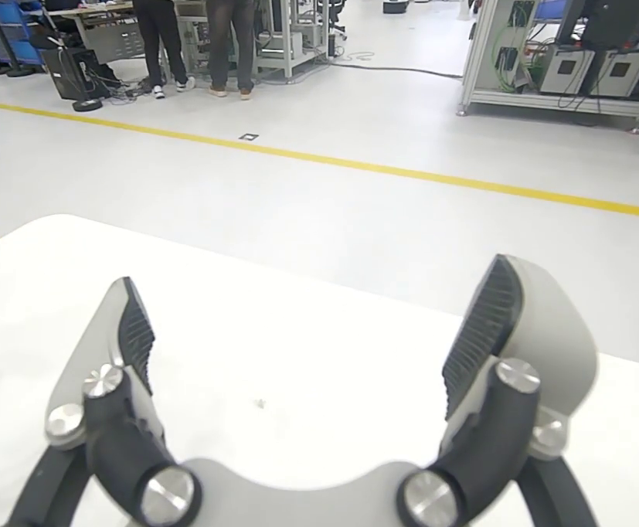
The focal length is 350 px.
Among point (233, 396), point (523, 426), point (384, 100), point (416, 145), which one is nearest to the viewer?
point (523, 426)

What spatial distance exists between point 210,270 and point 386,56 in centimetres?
450.1

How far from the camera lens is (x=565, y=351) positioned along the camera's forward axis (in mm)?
79

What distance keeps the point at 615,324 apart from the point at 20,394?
1577 millimetres

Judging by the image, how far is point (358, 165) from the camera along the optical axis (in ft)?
7.02

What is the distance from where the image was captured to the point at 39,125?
104.67 inches

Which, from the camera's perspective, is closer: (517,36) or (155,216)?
(155,216)

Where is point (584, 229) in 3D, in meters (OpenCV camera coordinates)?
(1.204, -0.161, 1.634)

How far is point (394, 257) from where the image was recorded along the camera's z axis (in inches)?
59.52

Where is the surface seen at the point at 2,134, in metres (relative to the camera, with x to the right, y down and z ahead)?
(-2.463, -1.001, 2.518)

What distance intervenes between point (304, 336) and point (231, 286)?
130mm

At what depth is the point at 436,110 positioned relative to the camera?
9.383 ft

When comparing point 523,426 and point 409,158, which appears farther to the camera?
point 409,158

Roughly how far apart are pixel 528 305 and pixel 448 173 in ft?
7.08

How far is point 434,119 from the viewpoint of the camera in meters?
2.72

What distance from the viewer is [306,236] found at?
5.326 feet

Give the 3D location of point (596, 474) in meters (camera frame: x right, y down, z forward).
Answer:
(0.223, 0.170, 0.296)

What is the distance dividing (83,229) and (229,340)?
37.5cm

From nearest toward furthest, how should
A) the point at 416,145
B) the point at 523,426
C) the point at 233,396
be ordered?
the point at 523,426, the point at 233,396, the point at 416,145

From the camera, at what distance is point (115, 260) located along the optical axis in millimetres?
504

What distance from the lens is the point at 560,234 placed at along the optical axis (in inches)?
63.46

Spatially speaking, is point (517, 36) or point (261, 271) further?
point (517, 36)

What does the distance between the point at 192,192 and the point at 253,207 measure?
0.41 metres
